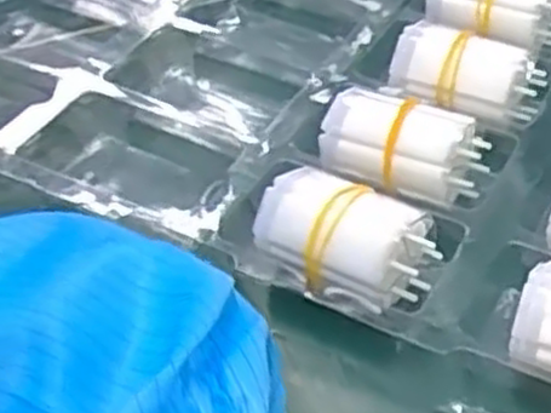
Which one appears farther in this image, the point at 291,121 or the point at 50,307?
the point at 291,121

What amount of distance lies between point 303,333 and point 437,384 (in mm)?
58

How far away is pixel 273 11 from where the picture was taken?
1.523ft

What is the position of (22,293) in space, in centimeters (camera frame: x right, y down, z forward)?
(-6.6, 2.3, 25.6)

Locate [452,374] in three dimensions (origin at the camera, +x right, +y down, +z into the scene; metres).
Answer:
(0.063, 0.060, 0.308)

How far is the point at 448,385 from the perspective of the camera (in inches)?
12.04

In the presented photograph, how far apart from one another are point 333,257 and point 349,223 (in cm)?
1.3

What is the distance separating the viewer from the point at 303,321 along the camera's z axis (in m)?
0.34

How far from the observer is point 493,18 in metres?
0.40

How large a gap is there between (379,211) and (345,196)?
0.045ft

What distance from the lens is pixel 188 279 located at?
0.26m

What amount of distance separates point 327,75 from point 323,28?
0.07 meters

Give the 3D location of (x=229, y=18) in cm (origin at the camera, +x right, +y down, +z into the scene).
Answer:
(-2.2, -9.8, 46.5)

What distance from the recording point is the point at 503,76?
0.36 meters

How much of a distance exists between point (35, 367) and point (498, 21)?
0.26m

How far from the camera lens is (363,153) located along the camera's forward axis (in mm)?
351

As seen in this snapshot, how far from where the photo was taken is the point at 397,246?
305 mm

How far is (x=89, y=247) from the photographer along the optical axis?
27.3cm

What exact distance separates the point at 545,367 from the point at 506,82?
0.13 meters
